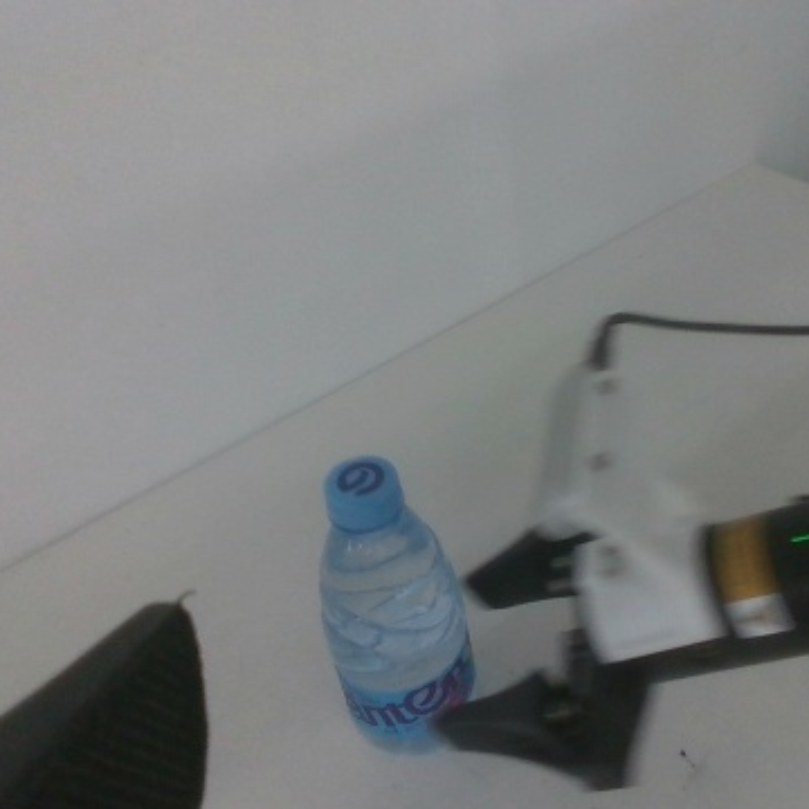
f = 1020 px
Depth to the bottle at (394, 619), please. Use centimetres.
Depth: 44.0 centimetres.
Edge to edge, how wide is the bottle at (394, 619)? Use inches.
I'd say 2.6 inches.
